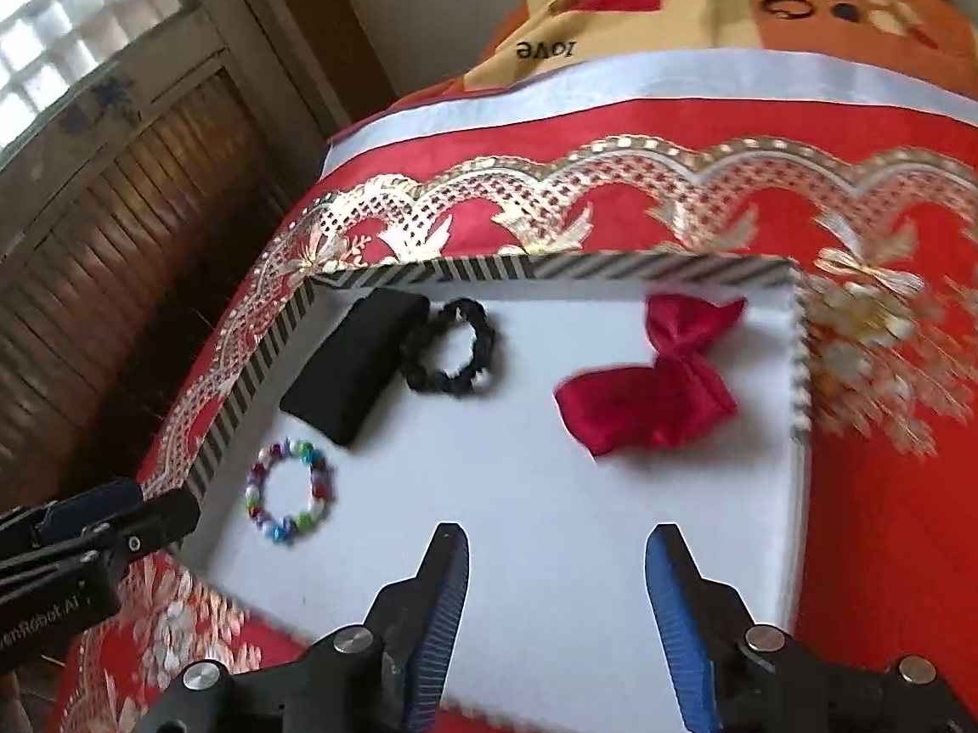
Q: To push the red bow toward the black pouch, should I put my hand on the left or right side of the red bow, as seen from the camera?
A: right
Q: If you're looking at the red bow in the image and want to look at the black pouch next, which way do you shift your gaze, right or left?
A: left
